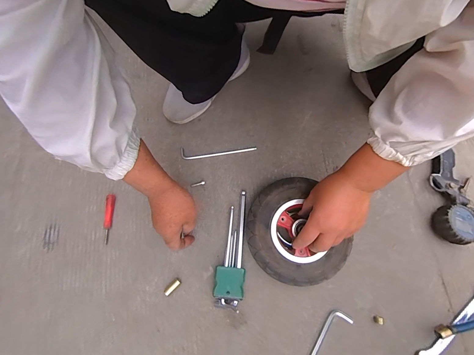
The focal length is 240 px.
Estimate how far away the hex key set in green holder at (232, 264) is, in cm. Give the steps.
Opposite edges: (242, 190), (233, 309)
Actual size across the line of sight ≈ 21.8 cm
Apparent size = √((242 − 233)² + (309 − 190)²) = 119 px
Distance = focal length × actual size / apparent size = 240 × 21.8 / 119 = 44.0 cm
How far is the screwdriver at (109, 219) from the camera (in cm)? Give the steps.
Opposite edges: (111, 193), (104, 243)
Actual size across the line of sight ≈ 9.5 cm
Apparent size = √((111 − 104)² + (243 − 193)²) = 50 px
Distance = focal length × actual size / apparent size = 240 × 9.5 / 50 = 45.6 cm
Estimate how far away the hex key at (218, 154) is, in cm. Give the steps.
Opposite edges: (181, 151), (256, 150)
Actual size across the line of sight ≈ 15.7 cm
Apparent size = √((256 − 181)² + (151 − 150)²) = 75 px
Distance = focal length × actual size / apparent size = 240 × 15.7 / 75 = 50.2 cm
